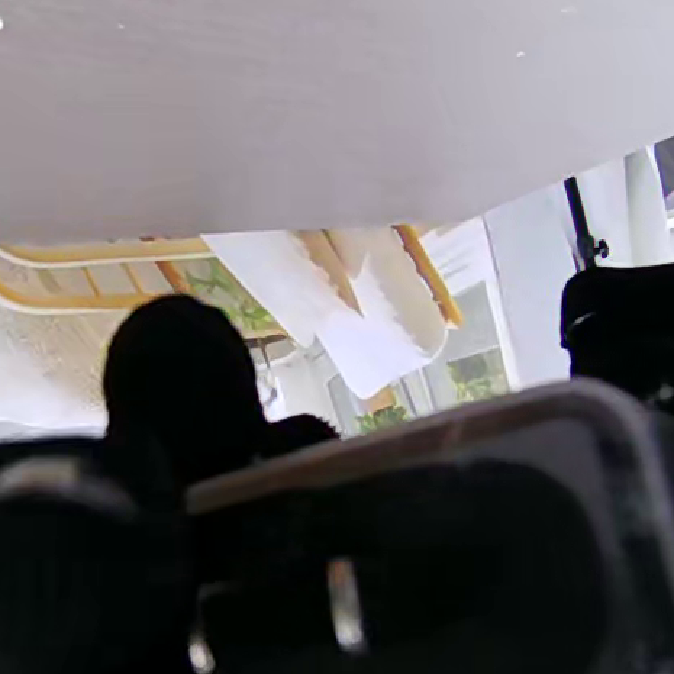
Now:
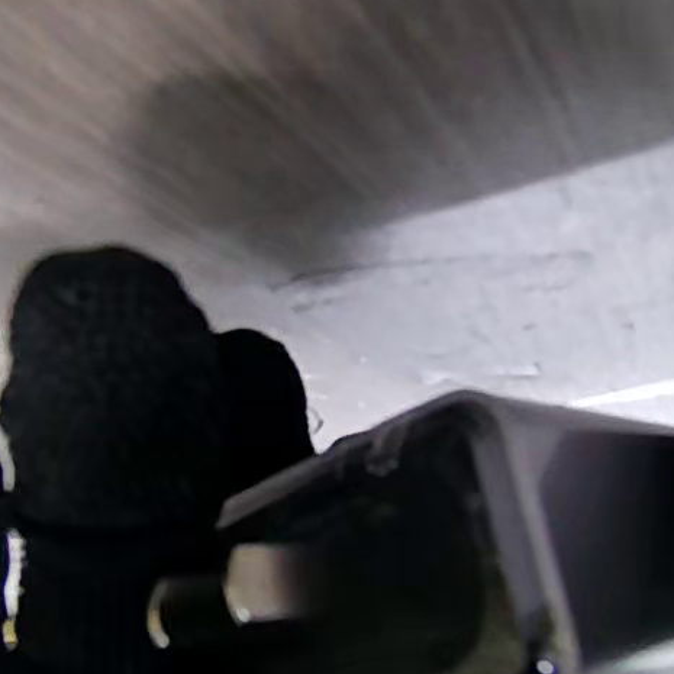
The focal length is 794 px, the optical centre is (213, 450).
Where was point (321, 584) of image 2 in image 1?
moved
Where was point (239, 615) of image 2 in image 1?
moved
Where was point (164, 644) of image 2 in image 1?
moved
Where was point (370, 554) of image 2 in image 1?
moved
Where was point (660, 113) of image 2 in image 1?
out of view
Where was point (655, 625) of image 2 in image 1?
on the gripper
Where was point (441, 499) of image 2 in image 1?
moved
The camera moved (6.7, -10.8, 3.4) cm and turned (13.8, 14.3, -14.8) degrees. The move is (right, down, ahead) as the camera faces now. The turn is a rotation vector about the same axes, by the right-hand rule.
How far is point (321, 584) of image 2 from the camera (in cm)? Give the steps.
Same point in image 1: it moved, so can't triangulate
Depth by eye ≈ 6.9 cm
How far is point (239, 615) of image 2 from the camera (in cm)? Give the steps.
Same point in image 1: it moved, so can't triangulate
Depth by eye ≈ 7.2 cm
